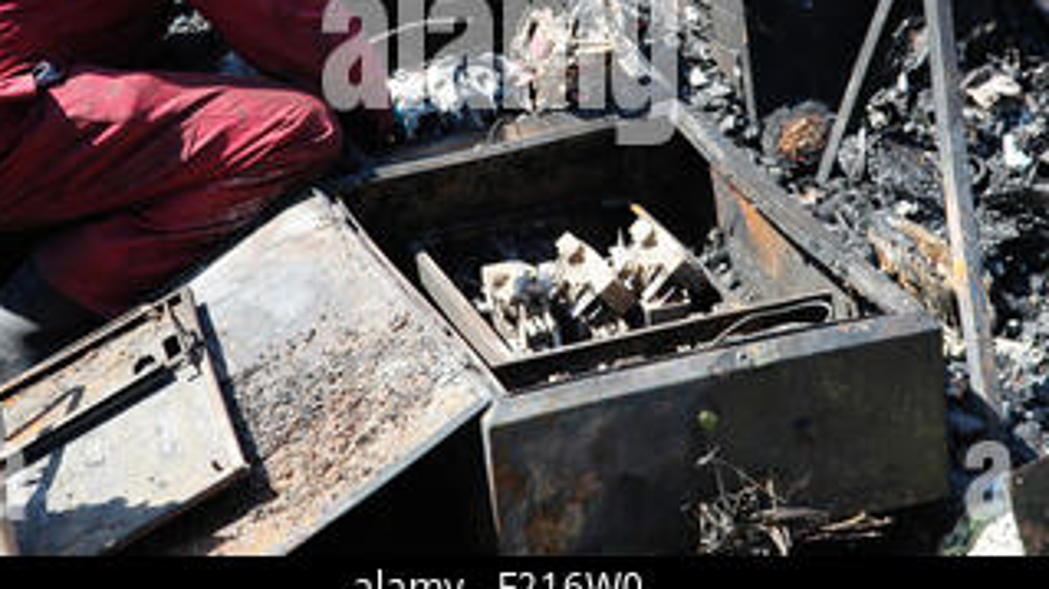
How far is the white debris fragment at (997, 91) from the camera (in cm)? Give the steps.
Edges: (969, 99), (1017, 81)
Real size ≈ 19.2 cm
Apparent size = √((1017 - 969)² + (99 - 81)²) = 51 px
Focal length ≈ 1570 px
Depth = focal length × real size / apparent size = 1570 × 19.2 / 51 = 591.1 cm
